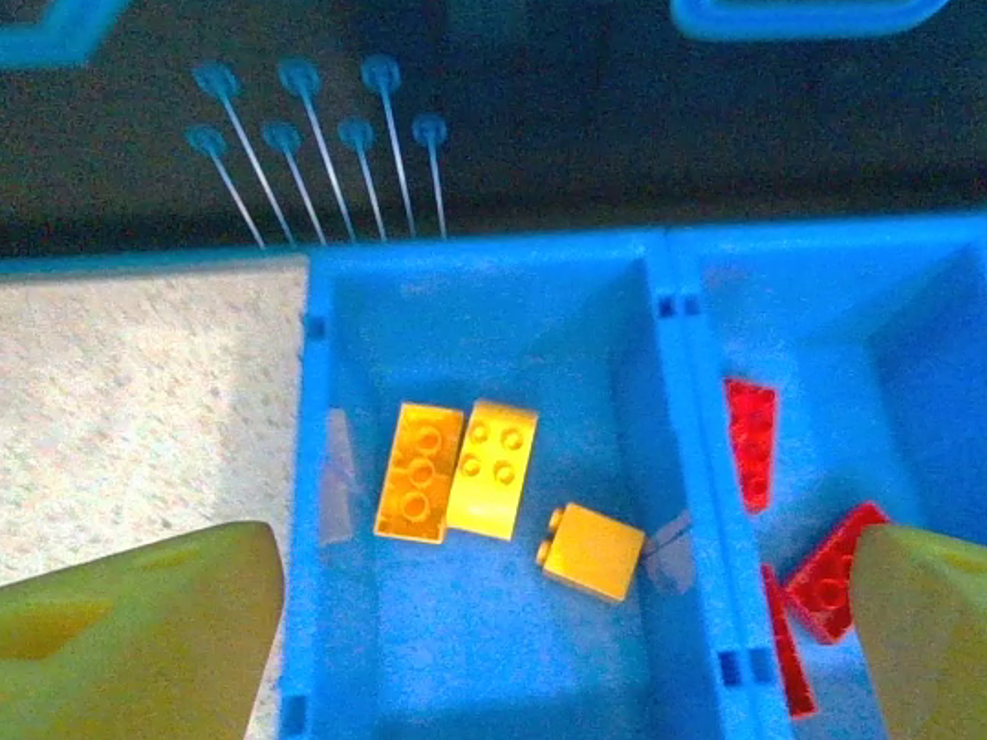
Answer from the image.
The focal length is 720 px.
Input: If a cursor that belongs on the shorter yellow-orange block seen at [416, 486] sat on the red lego seen at [749, 402] instead, which way would it be off, right or left?
Output: Right.
Input: If x runs from the photo's left edge rightward, is the yellow lego seen at [592, 554]'s x minus the shorter yellow-orange block seen at [416, 486]'s x positive?
Output: Yes.
Input: A crop window starts centred on the image; to bring it closer to the red lego seen at [749, 402], should it slide right or left?
Output: Right.
